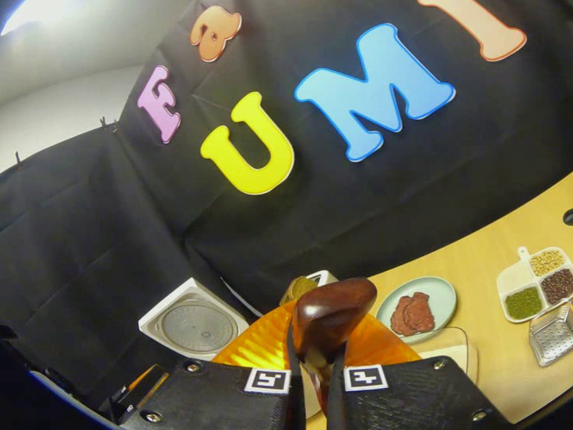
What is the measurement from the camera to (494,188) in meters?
0.46

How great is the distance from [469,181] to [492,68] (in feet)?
1.10

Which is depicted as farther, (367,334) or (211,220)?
(211,220)

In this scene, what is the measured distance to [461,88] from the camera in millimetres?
394

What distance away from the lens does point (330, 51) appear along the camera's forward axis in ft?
1.64

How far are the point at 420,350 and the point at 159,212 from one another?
3.471 ft

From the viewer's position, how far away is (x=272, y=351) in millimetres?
90

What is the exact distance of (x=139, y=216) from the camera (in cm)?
91.8

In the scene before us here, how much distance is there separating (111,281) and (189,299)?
2.659ft

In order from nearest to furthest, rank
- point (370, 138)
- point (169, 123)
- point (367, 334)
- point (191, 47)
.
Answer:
point (367, 334) < point (370, 138) < point (191, 47) < point (169, 123)

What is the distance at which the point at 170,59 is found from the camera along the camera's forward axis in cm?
72.6

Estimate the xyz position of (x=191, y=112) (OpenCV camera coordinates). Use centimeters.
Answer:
(-35.7, -40.8, 78.6)

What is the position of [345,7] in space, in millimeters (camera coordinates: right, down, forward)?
(132, -601, 410)

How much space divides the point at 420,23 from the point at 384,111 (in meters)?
0.29

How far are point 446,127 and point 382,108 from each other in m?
0.17

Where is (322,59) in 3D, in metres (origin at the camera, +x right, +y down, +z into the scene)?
(0.083, -0.452, 0.521)

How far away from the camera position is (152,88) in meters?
0.80

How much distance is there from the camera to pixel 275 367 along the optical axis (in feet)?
0.26

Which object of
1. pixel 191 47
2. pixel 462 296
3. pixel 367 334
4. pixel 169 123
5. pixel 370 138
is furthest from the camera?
pixel 169 123

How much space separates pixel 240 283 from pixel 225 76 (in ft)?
3.04

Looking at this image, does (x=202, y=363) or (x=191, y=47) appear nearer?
(x=202, y=363)

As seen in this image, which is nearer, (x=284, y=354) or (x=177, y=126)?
(x=284, y=354)

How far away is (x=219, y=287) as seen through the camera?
950 mm
